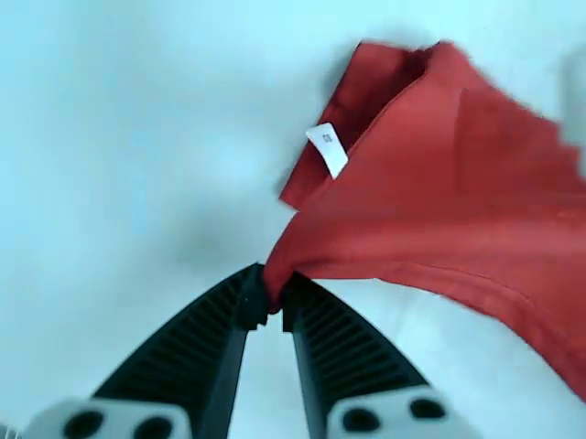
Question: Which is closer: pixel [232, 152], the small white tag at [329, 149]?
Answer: Pixel [232, 152] and the small white tag at [329, 149] differ in depth, and the closer of them is the small white tag at [329, 149].

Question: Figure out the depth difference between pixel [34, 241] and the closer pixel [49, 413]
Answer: Behind pixel [49, 413], at a greater camera distance, sits pixel [34, 241], by 0.210 metres.

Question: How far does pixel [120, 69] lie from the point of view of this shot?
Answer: Pixel [120, 69] sits 0.264 metres from the camera.

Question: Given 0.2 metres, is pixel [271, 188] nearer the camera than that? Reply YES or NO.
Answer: NO

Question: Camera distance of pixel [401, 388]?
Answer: Along the camera's viewing axis, pixel [401, 388] is 0.083 metres out.

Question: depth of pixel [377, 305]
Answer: The z-distance from the camera to pixel [377, 305] is 0.244 metres.

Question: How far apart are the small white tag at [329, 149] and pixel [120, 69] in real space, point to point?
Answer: A straight line from the small white tag at [329, 149] to pixel [120, 69] would be 0.148 metres long.

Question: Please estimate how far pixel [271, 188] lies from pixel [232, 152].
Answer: Pixel [271, 188] and pixel [232, 152] sit about 0.034 metres from each other.

